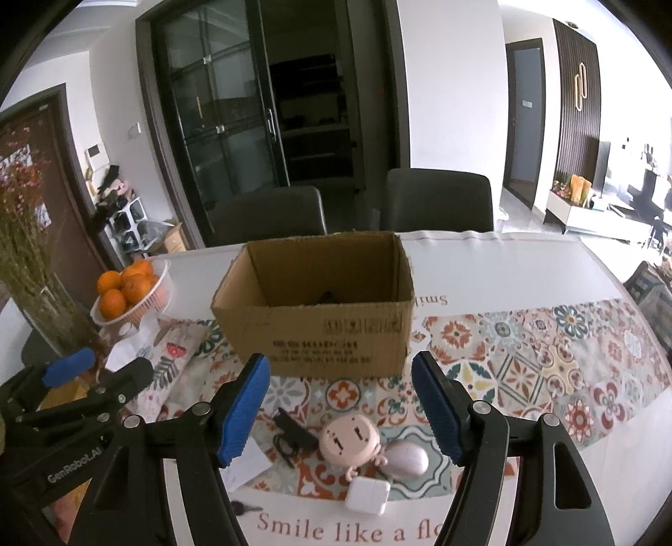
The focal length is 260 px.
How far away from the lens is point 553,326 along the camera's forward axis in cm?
36.0

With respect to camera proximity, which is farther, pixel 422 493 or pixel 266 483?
pixel 266 483

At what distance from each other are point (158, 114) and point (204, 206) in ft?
2.58

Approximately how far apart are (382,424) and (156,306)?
1.719 ft

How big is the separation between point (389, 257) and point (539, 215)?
290.2 centimetres

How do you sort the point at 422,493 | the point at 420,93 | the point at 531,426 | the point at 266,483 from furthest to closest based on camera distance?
the point at 420,93 → the point at 266,483 → the point at 422,493 → the point at 531,426

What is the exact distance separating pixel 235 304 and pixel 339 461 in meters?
0.24

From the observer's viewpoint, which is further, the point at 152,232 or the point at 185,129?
the point at 152,232

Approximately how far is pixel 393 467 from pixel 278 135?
62.14 inches

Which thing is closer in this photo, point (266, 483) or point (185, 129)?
point (266, 483)

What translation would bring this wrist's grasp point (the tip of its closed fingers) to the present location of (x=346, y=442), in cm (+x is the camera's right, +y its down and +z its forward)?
(0.6, 13.6, 12.7)

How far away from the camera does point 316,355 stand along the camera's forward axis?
31.5cm

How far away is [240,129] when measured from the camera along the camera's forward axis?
4.132 ft

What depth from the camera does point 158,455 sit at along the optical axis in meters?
0.06

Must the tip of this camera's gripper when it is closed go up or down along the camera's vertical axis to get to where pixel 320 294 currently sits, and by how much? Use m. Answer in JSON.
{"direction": "up", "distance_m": 0.028}

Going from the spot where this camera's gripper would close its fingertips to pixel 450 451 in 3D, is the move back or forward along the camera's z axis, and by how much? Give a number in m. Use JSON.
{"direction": "back", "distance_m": 0.063}

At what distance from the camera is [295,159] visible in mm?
2933

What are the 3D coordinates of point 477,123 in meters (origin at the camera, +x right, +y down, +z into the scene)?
(0.750, -0.905, 1.050)

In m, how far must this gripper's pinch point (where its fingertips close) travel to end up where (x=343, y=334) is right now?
0.15

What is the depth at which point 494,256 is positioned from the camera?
53.8 centimetres

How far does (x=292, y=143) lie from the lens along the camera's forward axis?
280.1cm

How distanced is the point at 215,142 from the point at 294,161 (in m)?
1.79

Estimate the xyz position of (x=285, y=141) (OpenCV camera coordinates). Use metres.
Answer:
(-0.671, -1.826, 2.777)

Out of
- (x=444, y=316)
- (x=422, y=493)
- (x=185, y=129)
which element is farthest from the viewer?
(x=185, y=129)

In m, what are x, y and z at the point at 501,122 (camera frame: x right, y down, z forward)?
(0.906, -0.931, 1.012)

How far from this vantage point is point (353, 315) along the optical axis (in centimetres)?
26.0

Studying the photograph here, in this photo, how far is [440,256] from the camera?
1.828 feet
